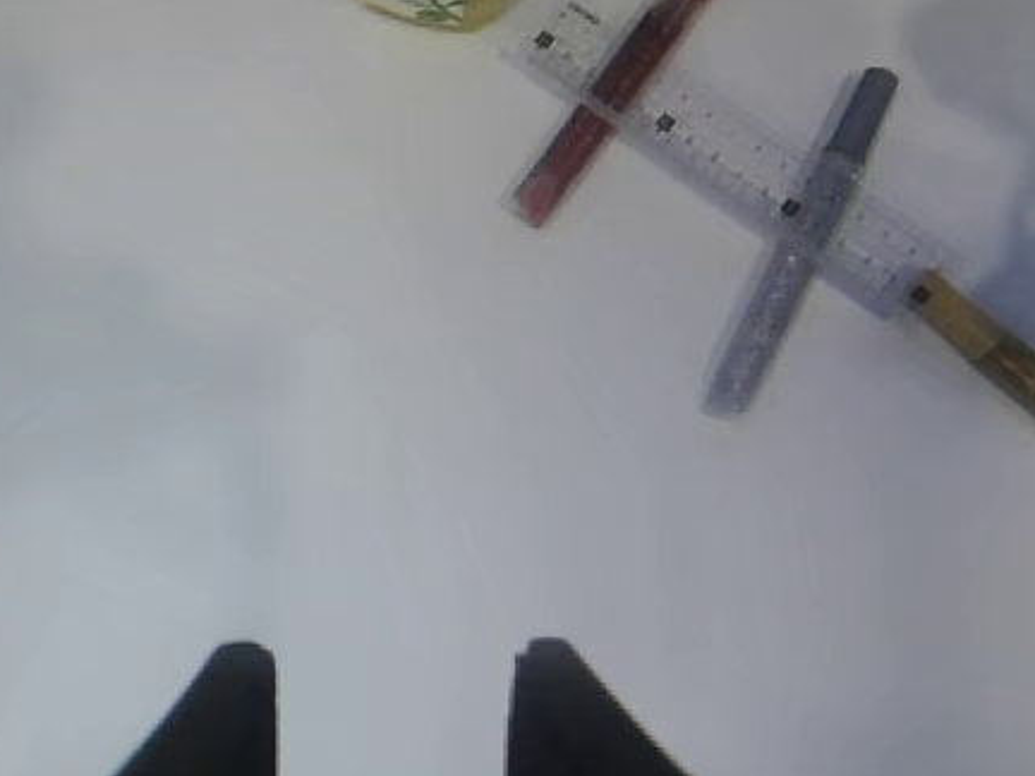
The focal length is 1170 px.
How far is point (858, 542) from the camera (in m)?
0.39
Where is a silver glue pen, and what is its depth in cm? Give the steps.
Location: (794, 235)
Edge pixels: (724, 415), (879, 69)
Size in pixels = sqrt((879 - 724)**2 + (415 - 69)**2) = 379 px
True size ~ 12.9 cm
Distance from the camera = focal length * true size / size in pixels = 1170 * 12.9 / 379 = 39.8 cm
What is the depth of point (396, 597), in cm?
39.4
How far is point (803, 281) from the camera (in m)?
0.40
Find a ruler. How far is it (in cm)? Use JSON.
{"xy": [729, 161], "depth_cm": 40.7}
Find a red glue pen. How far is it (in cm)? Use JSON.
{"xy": [633, 61], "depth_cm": 40.6}
